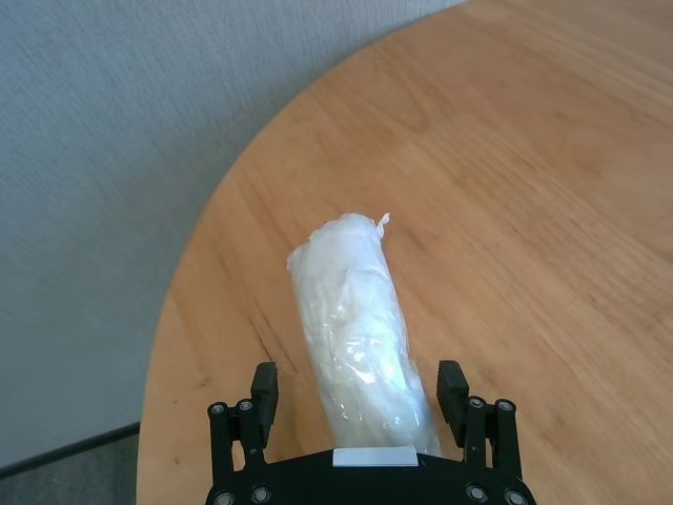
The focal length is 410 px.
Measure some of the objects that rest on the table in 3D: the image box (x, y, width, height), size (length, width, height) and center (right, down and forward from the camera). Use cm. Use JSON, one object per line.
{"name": "white plastic-wrapped roll", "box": [288, 214, 152, 240], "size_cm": [10.7, 4.6, 4.6], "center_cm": [1.0, 3.6, 18.7]}

